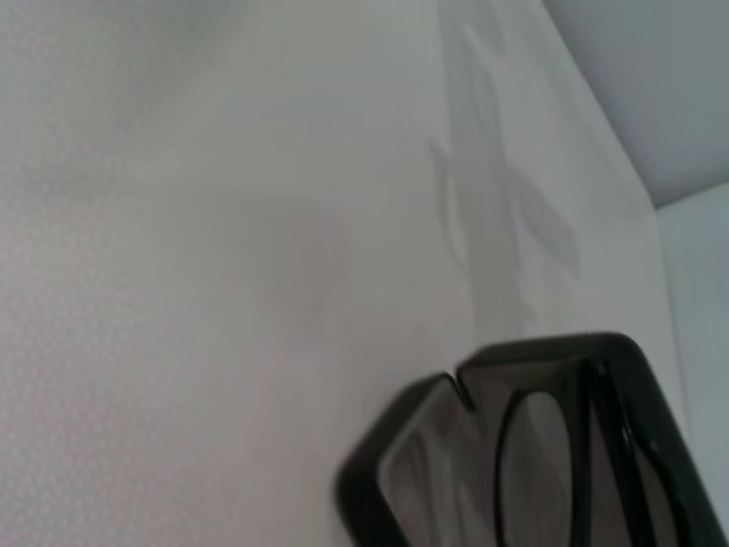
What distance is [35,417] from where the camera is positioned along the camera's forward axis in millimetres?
135

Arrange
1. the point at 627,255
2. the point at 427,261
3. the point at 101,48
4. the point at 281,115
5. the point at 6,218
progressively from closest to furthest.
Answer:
the point at 6,218
the point at 101,48
the point at 281,115
the point at 427,261
the point at 627,255

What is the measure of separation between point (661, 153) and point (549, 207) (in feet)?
0.891

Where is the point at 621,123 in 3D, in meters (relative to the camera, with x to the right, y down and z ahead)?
(0.228, -0.139, 0.636)

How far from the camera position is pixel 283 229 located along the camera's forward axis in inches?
8.30

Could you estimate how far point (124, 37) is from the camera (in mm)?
183

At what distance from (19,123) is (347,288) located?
4.34 inches

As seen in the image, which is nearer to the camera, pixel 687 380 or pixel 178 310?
pixel 178 310

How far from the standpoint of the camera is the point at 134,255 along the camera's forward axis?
163 mm

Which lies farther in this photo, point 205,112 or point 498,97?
point 498,97

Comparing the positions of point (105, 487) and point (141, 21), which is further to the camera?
point (141, 21)

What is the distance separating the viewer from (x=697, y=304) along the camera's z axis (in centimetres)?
58.2

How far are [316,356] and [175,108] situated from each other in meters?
0.080

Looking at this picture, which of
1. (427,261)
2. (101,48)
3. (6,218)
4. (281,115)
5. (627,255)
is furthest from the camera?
(627,255)

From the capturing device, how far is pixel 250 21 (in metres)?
0.231

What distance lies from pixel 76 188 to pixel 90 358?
0.039 meters

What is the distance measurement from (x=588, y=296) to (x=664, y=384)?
126 mm

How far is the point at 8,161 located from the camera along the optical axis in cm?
14.6

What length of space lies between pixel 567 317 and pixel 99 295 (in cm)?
30.6

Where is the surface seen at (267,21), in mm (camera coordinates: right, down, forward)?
(-36, -88, 240)

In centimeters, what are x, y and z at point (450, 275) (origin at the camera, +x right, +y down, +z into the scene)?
(3.3, 0.0, 29.4)

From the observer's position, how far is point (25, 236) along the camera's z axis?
0.144 metres

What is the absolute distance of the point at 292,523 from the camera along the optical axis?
0.587 feet
